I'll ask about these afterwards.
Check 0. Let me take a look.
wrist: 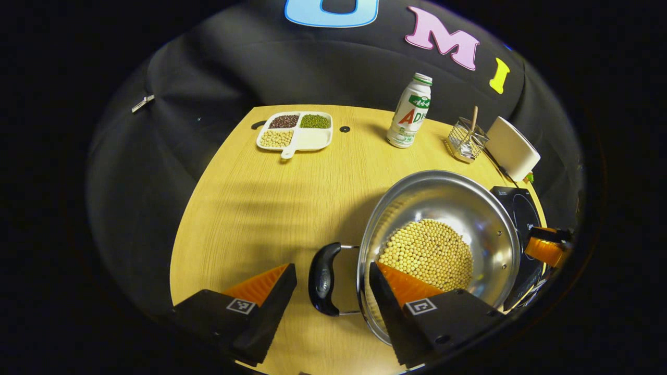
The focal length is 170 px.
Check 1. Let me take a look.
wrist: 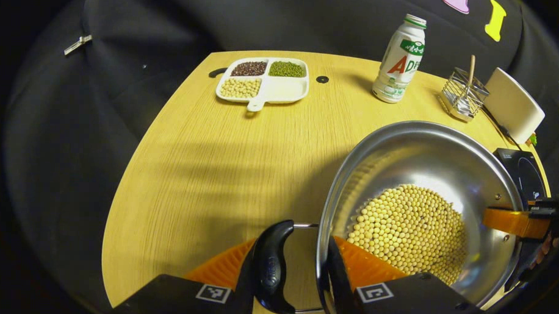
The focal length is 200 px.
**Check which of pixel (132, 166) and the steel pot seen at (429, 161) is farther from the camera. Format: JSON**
{"value": "pixel (132, 166)"}

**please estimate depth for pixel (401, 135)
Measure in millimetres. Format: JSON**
{"value_mm": 172}

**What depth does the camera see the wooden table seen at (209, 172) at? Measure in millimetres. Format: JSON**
{"value_mm": 227}

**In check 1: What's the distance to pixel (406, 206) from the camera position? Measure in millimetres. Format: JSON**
{"value_mm": 186}

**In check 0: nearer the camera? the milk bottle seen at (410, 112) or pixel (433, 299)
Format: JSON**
{"value": "pixel (433, 299)"}

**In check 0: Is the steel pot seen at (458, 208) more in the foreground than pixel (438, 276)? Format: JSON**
{"value": false}

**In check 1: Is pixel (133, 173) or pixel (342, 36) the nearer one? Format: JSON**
{"value": "pixel (133, 173)"}

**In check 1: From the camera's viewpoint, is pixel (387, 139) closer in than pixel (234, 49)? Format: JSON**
{"value": true}

